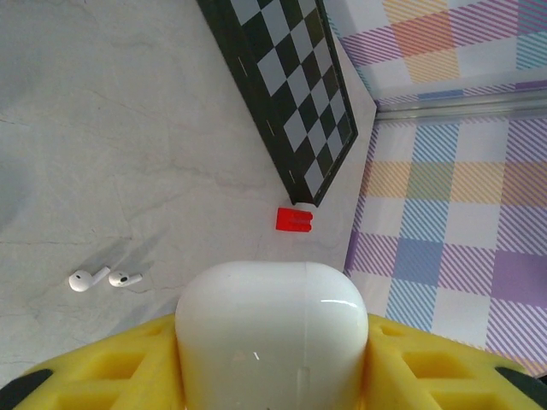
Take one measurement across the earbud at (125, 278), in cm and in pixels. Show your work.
True size ≈ 3.1 cm
Opposite edges: (108, 278), (142, 278)
Apparent size = 142 - 108 = 34 px
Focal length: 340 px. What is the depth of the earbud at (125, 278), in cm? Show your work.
Distance from the camera = focal length * true size / apparent size = 340 * 3.1 / 34 = 31.0 cm
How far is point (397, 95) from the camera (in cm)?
75.4
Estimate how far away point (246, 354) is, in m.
0.07
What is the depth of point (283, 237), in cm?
49.6
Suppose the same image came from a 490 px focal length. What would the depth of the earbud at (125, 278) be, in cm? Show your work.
Distance from the camera = focal length * true size / apparent size = 490 * 3.1 / 34 = 44.7 cm
